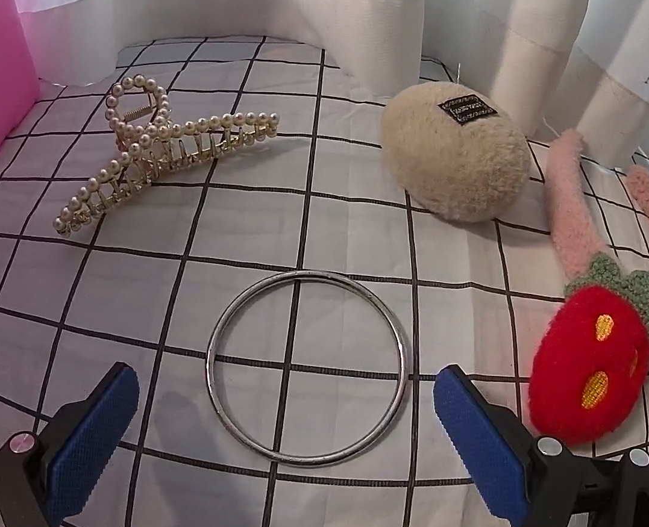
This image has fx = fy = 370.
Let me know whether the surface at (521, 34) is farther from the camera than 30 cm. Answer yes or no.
No
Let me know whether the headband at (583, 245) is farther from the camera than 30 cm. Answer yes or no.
No
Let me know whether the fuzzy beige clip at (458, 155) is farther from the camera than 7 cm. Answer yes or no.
Yes
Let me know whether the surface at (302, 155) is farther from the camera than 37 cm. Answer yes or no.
No
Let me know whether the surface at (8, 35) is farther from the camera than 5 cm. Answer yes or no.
Yes
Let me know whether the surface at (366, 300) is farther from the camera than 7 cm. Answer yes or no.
Yes
